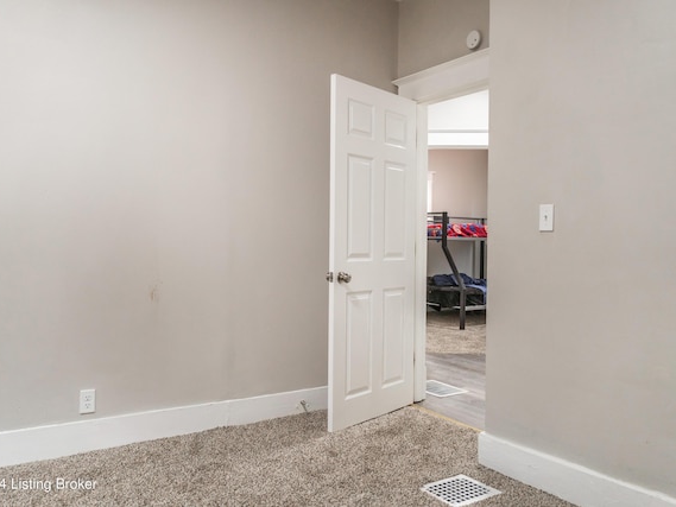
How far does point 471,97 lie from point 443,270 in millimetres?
3165

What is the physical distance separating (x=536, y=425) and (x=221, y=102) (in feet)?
7.56

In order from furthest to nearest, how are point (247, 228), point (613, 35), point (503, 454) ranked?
point (247, 228), point (503, 454), point (613, 35)

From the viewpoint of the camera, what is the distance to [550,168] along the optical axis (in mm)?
2111

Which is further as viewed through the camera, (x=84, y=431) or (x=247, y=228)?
(x=247, y=228)

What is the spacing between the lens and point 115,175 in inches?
99.1

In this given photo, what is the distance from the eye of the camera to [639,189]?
1814mm

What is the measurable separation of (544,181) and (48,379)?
246 cm

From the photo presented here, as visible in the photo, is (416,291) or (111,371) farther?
(416,291)

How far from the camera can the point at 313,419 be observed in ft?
9.70

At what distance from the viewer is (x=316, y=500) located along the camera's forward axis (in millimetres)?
1968

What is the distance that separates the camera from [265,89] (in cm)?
296

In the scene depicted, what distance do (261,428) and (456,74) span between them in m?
2.38

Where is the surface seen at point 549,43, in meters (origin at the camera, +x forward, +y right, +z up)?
(2.11, 0.90, 0.90)

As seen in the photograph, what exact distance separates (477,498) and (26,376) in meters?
2.08

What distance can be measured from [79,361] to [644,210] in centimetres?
255

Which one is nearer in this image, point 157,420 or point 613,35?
point 613,35

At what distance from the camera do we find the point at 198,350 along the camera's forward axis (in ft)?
9.04

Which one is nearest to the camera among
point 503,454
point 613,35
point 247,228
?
point 613,35

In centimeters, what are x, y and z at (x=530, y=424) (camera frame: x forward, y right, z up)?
(218, 85, -75)

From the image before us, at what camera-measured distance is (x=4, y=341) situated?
229 cm

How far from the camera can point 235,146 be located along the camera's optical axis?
9.38 feet

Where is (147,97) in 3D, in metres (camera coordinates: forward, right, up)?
(2.60, -0.99, 0.81)
